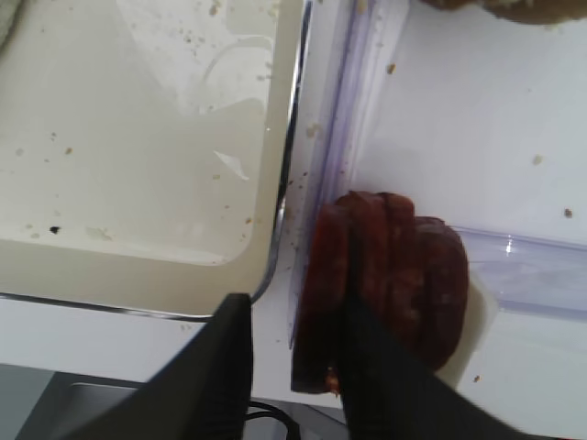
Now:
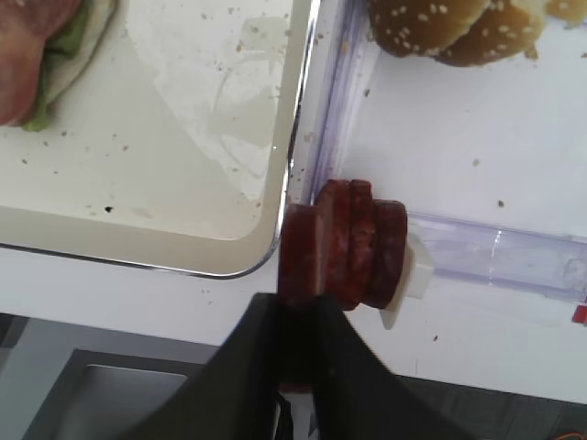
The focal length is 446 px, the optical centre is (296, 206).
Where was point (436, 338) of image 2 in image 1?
[477, 379]
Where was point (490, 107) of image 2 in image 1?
[559, 85]
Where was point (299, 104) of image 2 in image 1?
[297, 86]
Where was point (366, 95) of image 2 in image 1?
[389, 72]
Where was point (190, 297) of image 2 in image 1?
[167, 335]
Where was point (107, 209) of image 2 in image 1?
[53, 229]
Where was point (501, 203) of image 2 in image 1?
[568, 213]
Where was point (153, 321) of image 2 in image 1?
[123, 363]
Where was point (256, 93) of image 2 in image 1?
[240, 73]
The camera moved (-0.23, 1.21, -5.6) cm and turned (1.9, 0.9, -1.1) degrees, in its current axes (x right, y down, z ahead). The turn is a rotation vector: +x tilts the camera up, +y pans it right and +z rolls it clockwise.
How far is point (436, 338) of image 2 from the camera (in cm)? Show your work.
Same point in image 1: (477, 379)
Lens distortion: small
Without the rotation = (477, 379) rotated by (-1.9, -0.9, 1.1) degrees = (468, 399)
Shift in y = 399 - 338 = 61 px
Pixels from centre = 399 - 206 = 193 px
Depth = (focal length * move down - pixels from centre * move ahead) / shift = (446 * 1.21 - 193 * (-5.6)) / 61 = (539.66 - (-1080.8)) / 61 = 1620.46 / 61 = 26.6 cm
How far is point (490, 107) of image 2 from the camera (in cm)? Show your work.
Same point in image 1: (559, 85)
Lens distortion: small
Without the rotation = (559, 85) rotated by (-1.9, -0.9, 1.1) degrees = (550, 107)
Shift in x = 550 - 490 = 60 px
Pixels from centre = 550 - 296 = 254 px
Depth = (focal length * move right - pixels from centre * move ahead) / shift = (446 * (-0.23) - 254 * (-5.6)) / 60 = (-102.58 - (-1422.4)) / 60 = 1319.82 / 60 = 22.0 cm
